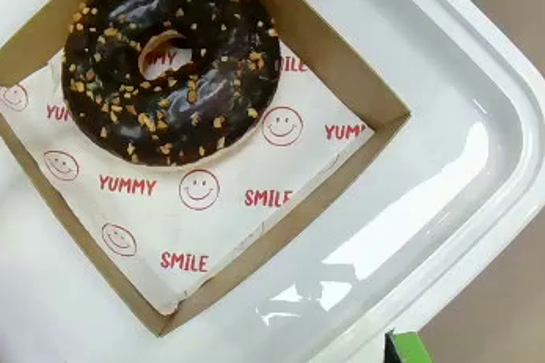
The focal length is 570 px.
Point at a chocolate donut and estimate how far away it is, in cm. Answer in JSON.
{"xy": [179, 118], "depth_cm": 21.2}
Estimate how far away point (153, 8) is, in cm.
22.8
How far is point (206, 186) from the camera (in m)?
0.246
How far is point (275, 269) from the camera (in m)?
0.236
